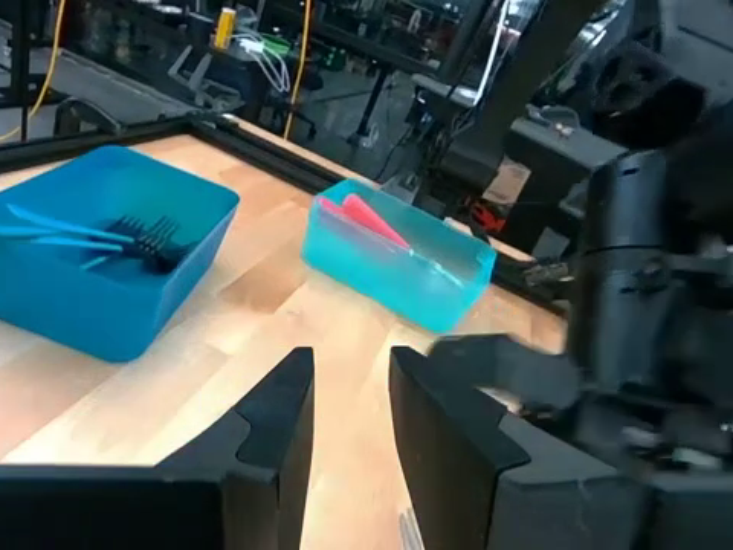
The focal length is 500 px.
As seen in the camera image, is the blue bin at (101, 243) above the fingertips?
Yes.

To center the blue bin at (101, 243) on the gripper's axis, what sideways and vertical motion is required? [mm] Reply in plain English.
The sideways and vertical offset from the gripper's axis to the blue bin at (101, 243) is 160 millimeters to the left and 43 millimeters down.

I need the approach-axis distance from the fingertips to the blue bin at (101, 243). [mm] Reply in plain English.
The along-axis distance from the fingertips to the blue bin at (101, 243) works out to 253 millimeters.

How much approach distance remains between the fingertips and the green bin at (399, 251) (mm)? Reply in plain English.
Along where the gripper points, the separation between its tips and the green bin at (399, 251) is 349 millimeters.

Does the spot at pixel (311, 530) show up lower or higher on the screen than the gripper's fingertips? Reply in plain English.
In the picture, the spot at pixel (311, 530) appears lower than the gripper's fingertips.

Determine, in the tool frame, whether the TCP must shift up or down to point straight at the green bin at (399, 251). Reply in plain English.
To aim directly at the green bin at (399, 251), the end effector must shift, in its own frame, down.

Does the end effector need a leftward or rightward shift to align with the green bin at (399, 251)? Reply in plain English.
Horizontally, the green bin at (399, 251) is offset from the gripper to the right.

